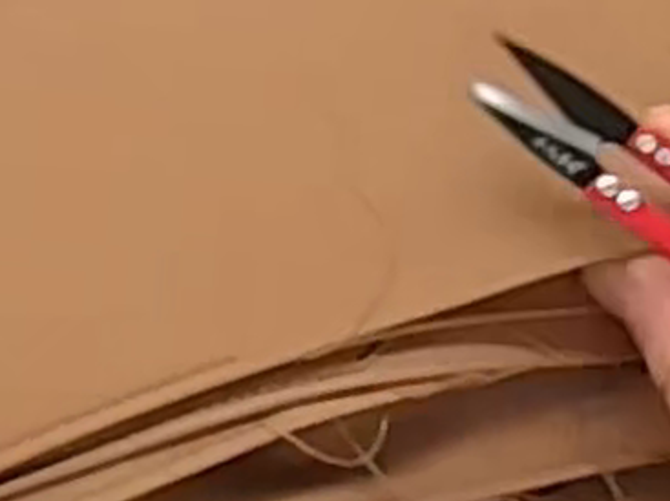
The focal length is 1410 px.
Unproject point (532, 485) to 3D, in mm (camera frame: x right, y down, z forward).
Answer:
(41, 48, 293)

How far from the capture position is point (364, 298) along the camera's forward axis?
28.0 centimetres

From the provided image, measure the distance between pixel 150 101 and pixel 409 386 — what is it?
9.0 cm

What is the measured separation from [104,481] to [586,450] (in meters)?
0.101

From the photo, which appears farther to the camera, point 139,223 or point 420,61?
point 420,61

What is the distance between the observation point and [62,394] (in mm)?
272

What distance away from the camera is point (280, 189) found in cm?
29.9

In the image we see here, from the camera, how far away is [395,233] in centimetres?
29.0

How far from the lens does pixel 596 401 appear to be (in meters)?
0.304

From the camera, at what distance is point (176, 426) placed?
0.888 feet

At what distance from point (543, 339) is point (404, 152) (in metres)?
0.049

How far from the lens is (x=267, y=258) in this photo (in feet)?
0.946

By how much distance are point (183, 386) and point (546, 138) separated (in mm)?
90

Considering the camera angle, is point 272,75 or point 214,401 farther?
point 272,75

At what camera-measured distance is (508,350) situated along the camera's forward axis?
0.293 meters

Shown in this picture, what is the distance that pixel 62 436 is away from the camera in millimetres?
270

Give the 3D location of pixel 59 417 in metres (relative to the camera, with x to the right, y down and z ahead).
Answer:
(-0.053, 0.032, 0.271)

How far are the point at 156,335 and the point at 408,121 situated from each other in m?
0.075

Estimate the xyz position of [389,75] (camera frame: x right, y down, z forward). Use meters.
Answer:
(0.012, -0.039, 0.320)

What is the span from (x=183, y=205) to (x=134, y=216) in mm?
11
